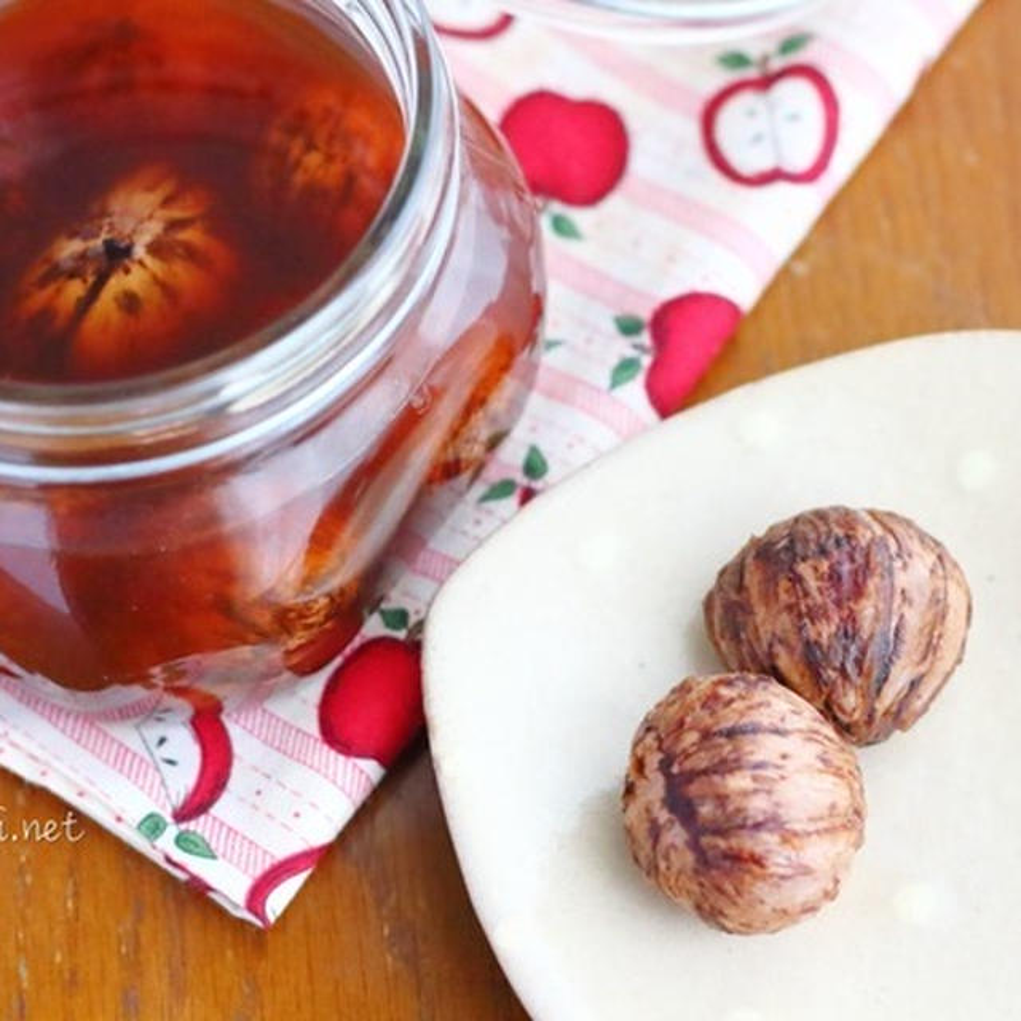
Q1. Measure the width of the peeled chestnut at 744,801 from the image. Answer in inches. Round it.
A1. 1 in

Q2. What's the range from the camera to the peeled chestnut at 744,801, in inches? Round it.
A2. 15 in

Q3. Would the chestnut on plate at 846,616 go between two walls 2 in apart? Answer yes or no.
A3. Yes

